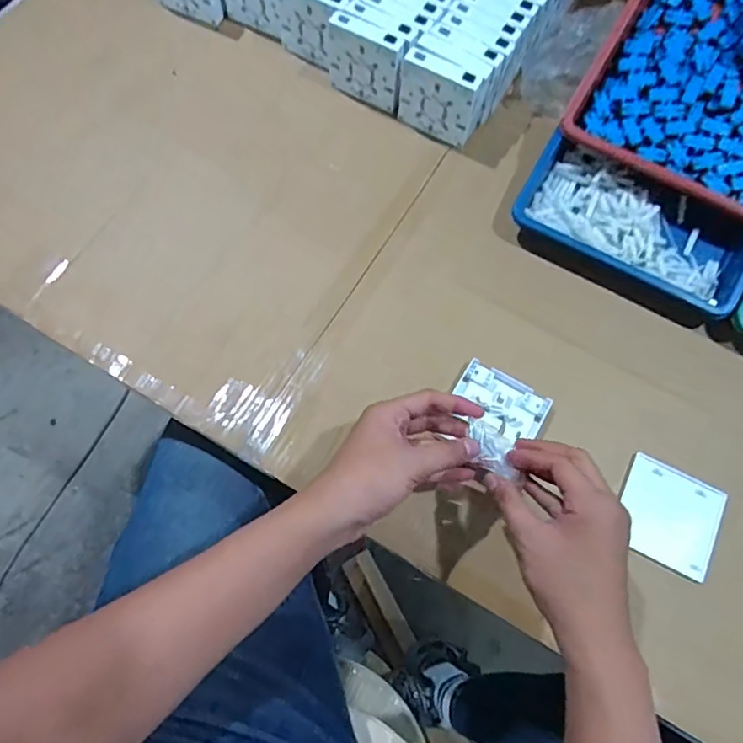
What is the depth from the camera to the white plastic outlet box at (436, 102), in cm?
63.2
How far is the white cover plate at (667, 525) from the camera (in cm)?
51.4
